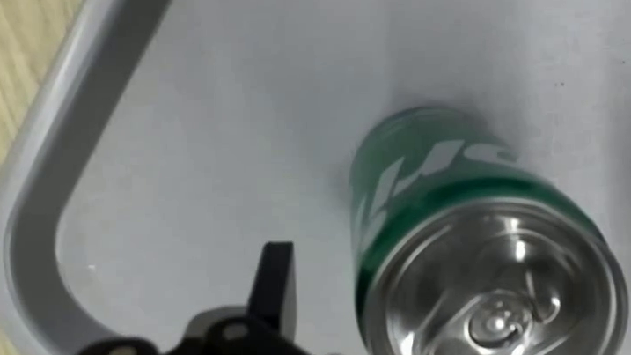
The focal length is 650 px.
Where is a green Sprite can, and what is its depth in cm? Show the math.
Pixel: (492, 290)
Opposite edges: (355, 264), (606, 246)
Span in the image = sqrt((606 - 355)**2 + (264 - 246)**2) = 252 px
Actual span ~ 5.4 cm
Depth = focal length * actual span / span in the image = 650 * 5.4 / 252 = 13.9 cm
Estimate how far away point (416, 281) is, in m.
0.14
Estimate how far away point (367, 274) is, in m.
0.14
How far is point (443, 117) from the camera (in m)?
0.21
